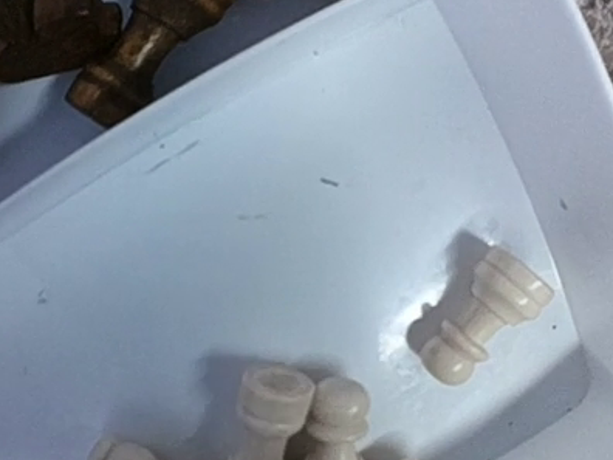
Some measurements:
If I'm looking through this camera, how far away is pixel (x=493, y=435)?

11.1 cm

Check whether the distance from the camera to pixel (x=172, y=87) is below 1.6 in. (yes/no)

no

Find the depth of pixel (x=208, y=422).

10.2 cm

